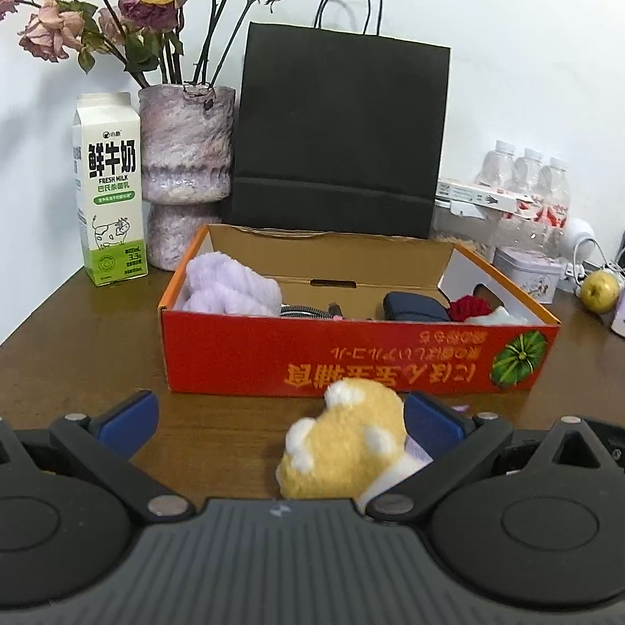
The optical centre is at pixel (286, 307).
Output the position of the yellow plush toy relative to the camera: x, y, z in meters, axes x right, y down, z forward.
(0.030, 0.067, 0.168)
